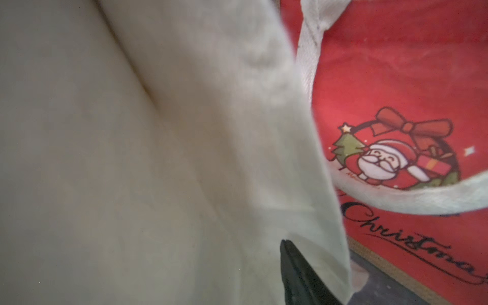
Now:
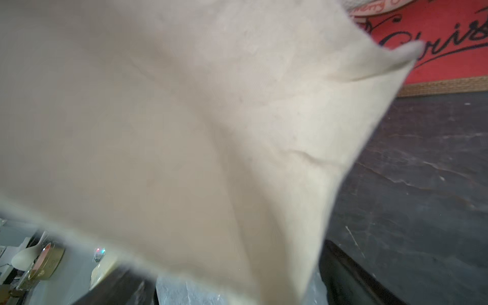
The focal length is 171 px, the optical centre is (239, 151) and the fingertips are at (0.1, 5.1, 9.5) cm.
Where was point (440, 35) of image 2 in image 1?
[389, 227]
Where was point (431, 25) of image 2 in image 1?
[387, 217]
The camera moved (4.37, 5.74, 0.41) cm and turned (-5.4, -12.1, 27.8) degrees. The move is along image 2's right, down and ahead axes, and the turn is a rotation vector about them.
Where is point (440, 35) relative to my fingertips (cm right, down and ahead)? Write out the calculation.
In image 1: (389, 227)
Lens distortion: small, but non-square pixels can throw off triangulation
Depth ≈ 14.2 cm
Right of the camera ≈ 16.7 cm
Down from the camera ≈ -9.0 cm
Offset = (right, down, depth) − fingertips = (16.7, -9.0, 14.2) − (0.1, 5.1, 9.5) = (16.6, -14.1, 4.7) cm
Between the fingers? no
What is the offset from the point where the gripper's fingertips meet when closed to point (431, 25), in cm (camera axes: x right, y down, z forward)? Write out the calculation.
In image 1: (387, 217)
Lens distortion: small, but non-square pixels can throw off triangulation
Depth ≈ 14.1 cm
Right of the camera ≈ 15.9 cm
Down from the camera ≈ -9.8 cm
Offset = (right, down, depth) − fingertips = (15.9, -9.8, 14.1) − (0.1, 5.1, 9.5) = (15.8, -14.9, 4.6) cm
Between the fingers? no
